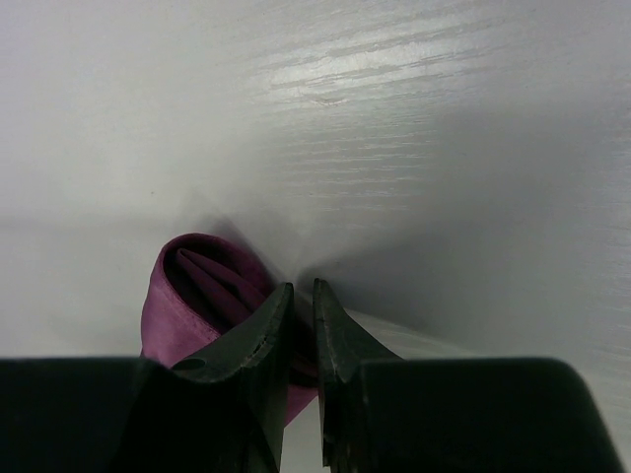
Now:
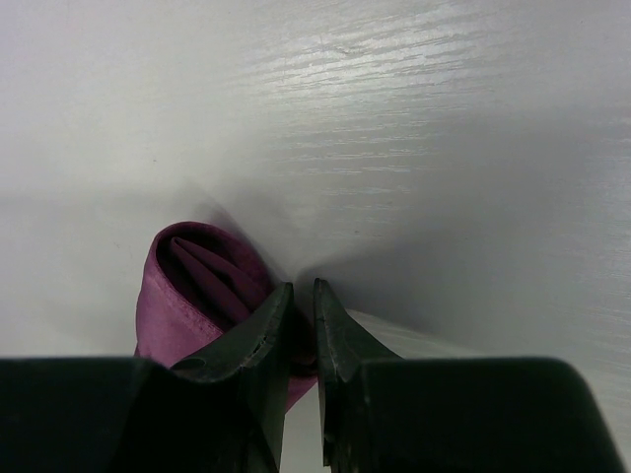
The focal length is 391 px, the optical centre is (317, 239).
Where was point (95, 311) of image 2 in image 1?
[101, 322]
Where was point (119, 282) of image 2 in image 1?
[125, 293]
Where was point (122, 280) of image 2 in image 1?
[128, 291]
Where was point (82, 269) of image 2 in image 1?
[88, 281]
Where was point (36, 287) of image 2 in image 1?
[42, 300]
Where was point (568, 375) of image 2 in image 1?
on the gripper
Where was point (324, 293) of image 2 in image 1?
on the gripper
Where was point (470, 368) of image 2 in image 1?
on the gripper
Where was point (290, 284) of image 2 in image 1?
on the gripper
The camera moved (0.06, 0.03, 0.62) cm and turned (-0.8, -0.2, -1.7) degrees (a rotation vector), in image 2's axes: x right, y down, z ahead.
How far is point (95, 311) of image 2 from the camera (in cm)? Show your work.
Match in image 1: (101, 322)
Lens distortion: small
Corrected for the turn = (101, 322) rotated by (0.8, 0.2, 1.7) degrees = (101, 310)
Disparity in x = 101 − 95 = 6 px, too small to triangulate
Depth ≈ 24.1 cm
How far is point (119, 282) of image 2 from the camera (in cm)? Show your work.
Match in image 1: (125, 293)
Lens distortion: small
Corrected for the turn = (125, 293) rotated by (0.8, 0.2, 1.7) degrees = (126, 282)
Disparity in x = 126 − 119 = 7 px, too small to triangulate
Depth ≈ 21.1 cm
